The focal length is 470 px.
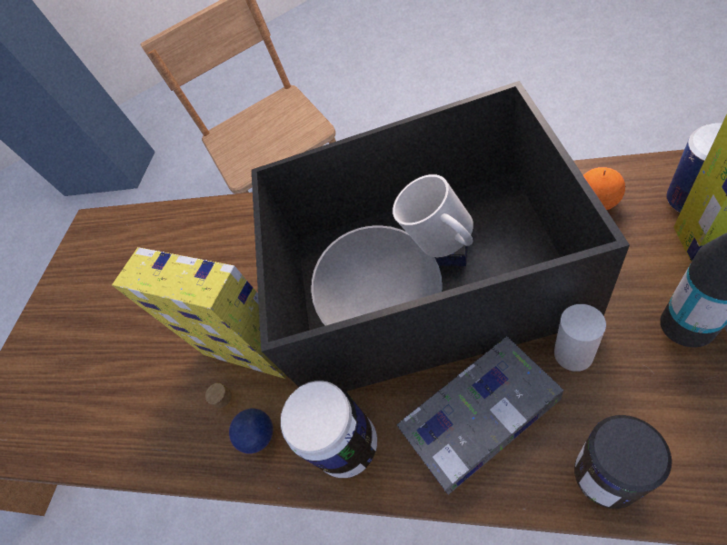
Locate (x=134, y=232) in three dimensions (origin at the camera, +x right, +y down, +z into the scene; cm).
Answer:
(-46.2, -8.0, 94.0)

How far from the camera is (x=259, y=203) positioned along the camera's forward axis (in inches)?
25.43

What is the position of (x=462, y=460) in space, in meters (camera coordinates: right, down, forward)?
(0.111, 0.211, 0.526)

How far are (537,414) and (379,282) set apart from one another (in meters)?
0.282

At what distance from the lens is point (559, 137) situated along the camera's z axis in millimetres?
2008

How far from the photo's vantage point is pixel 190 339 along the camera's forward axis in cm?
67.0

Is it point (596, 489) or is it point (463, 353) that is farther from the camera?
point (463, 353)

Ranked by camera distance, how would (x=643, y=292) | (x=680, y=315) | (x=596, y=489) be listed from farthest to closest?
1. (x=643, y=292)
2. (x=680, y=315)
3. (x=596, y=489)

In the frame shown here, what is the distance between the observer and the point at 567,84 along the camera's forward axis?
85.45 inches

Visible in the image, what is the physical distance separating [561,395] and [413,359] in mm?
180

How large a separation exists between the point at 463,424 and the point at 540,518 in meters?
0.124

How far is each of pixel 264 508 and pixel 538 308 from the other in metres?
1.274

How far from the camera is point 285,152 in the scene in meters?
1.682

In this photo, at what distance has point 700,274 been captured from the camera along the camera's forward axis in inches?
18.64

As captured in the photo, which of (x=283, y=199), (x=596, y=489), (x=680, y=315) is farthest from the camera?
(x=283, y=199)

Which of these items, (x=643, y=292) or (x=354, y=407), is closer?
(x=354, y=407)

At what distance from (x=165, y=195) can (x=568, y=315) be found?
93.00 inches

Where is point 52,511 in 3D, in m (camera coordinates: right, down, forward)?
(-1.099, 0.845, 1.650)

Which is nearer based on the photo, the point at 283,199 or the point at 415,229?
the point at 415,229

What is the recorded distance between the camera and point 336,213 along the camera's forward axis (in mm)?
779

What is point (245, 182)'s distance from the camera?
5.404ft

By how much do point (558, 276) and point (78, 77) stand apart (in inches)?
98.48

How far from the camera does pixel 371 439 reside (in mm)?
563
